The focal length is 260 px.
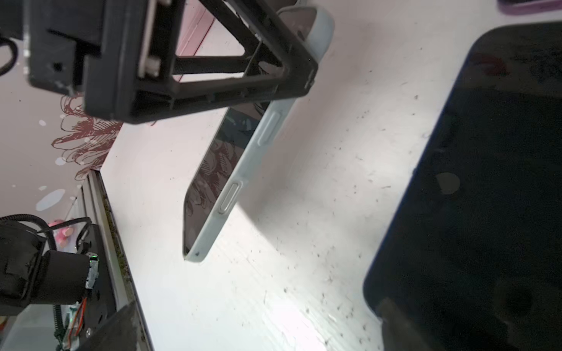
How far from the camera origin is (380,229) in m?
0.150

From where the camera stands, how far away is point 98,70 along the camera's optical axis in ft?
0.245

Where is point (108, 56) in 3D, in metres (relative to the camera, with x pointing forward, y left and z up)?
(0.074, 0.053, 0.034)

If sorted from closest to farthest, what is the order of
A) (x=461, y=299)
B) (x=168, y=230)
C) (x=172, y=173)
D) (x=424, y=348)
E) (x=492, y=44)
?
(x=424, y=348) → (x=461, y=299) → (x=492, y=44) → (x=168, y=230) → (x=172, y=173)

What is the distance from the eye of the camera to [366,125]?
0.175 m

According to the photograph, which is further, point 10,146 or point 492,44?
point 10,146

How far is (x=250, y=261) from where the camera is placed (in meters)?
0.198

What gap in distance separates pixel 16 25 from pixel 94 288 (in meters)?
0.350

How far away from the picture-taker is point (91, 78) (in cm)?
7.5

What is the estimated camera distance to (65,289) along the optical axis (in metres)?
0.315

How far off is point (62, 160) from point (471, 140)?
71.3 centimetres

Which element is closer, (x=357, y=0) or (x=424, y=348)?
(x=424, y=348)

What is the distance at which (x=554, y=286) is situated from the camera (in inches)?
4.02

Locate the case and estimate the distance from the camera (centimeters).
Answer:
(240, 169), 13.8 centimeters

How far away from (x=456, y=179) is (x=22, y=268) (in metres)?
0.424

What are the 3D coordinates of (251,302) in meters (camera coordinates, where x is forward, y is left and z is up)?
(0.186, 0.022, -0.085)

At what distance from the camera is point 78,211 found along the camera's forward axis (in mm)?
532

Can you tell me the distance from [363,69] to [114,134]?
606 mm
